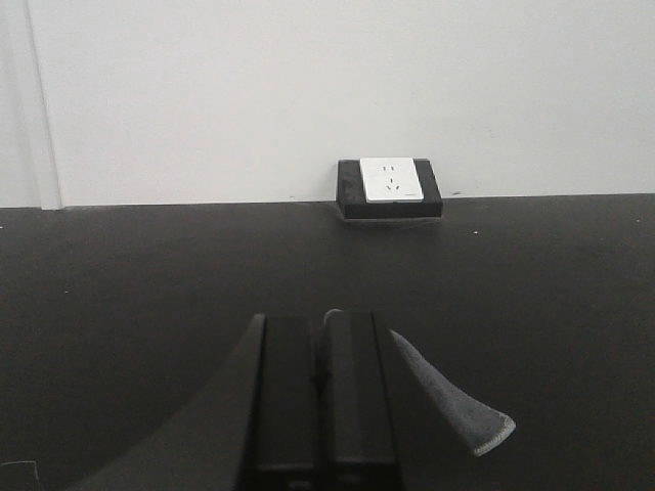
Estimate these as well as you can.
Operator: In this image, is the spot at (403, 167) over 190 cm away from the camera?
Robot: No.
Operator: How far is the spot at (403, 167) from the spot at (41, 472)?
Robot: Roughly 61.1 cm in a straight line.
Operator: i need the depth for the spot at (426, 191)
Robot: Close to 75.8 cm.
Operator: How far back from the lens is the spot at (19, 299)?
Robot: Its depth is about 50.7 cm.
